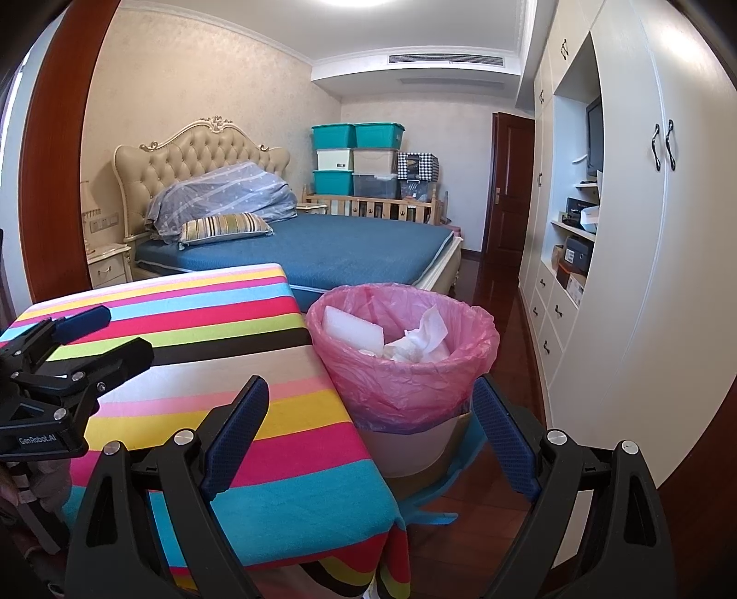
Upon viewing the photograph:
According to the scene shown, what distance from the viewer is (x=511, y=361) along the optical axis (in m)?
1.591

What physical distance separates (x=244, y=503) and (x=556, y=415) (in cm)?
115.2

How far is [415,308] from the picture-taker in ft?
1.519

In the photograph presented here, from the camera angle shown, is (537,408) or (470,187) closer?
(537,408)

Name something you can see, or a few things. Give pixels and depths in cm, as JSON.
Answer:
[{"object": "bed", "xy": [323, 249], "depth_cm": 128.6}, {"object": "tufted headboard", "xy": [198, 157], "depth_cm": 185.1}]

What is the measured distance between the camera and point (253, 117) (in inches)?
92.33

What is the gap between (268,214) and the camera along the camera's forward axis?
2.069m

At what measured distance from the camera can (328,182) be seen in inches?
136.40

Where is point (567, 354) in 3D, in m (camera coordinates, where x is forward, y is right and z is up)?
(0.966, 0.814, -0.205)

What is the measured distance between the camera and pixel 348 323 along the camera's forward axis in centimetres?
37.4

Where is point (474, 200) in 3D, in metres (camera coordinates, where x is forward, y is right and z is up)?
(3.648, 1.458, 1.472)

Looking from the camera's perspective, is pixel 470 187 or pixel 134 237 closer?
pixel 134 237

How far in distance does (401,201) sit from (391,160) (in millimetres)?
523

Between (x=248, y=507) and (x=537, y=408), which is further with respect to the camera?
(x=537, y=408)

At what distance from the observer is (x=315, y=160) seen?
3538 mm

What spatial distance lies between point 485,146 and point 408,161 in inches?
51.34

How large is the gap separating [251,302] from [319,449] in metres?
0.302

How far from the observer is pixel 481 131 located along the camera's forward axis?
3.203 metres
